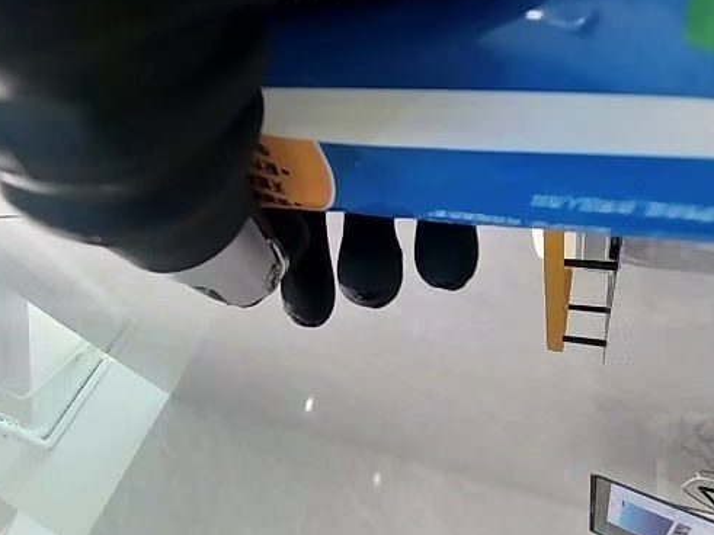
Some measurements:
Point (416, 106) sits 7.3 centimetres from the camera.
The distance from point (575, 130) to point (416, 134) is 2.3 centimetres.
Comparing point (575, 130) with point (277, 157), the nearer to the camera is point (575, 130).
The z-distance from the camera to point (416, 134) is 7.5 centimetres.
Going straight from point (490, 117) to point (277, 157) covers 4.0 centimetres.
